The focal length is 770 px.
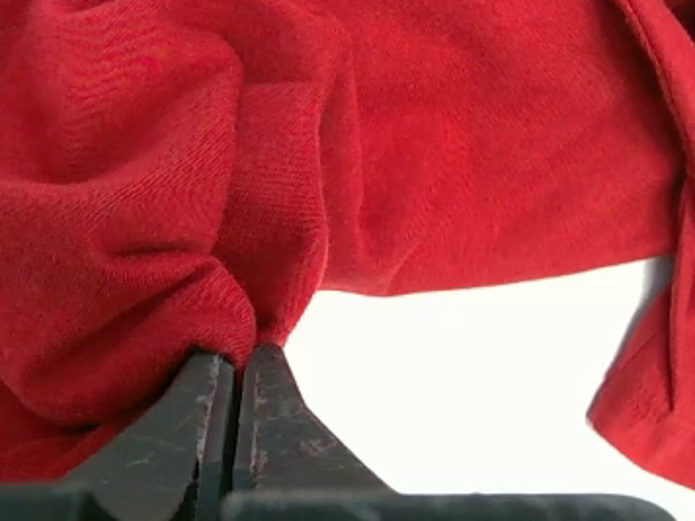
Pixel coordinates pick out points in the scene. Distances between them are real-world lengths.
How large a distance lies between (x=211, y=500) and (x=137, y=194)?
7.2 centimetres

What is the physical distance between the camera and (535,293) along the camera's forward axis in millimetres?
275

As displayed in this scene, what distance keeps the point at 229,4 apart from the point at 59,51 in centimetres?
3.9

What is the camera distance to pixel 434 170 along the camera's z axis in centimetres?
22.5

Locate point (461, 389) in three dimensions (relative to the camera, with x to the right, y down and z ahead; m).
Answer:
(0.039, 0.044, 0.267)

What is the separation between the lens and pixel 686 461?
1.049 ft

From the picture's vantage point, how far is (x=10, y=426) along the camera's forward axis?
0.156 metres

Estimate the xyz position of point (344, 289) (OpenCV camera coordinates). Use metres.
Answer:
(-0.001, 0.009, 0.230)

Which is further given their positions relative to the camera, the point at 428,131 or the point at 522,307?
the point at 522,307

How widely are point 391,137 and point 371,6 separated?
36 mm

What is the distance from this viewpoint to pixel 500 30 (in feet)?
0.707

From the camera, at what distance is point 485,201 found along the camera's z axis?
0.240 metres

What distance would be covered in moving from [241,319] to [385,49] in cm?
9.7

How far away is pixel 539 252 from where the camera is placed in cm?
25.9

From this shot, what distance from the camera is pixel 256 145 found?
16.1 centimetres

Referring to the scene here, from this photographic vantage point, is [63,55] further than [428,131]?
No

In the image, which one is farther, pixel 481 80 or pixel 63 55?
pixel 481 80

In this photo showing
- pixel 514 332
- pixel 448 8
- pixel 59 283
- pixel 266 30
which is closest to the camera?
pixel 59 283

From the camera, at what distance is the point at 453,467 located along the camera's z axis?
0.271m

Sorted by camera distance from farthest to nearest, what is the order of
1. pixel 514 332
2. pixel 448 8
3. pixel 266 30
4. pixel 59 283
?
pixel 514 332 > pixel 448 8 > pixel 266 30 > pixel 59 283

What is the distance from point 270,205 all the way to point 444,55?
0.082m

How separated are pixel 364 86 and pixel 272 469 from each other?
142 millimetres

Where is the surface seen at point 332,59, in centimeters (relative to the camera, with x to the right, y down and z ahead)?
(-0.4, -4.7, 18.0)
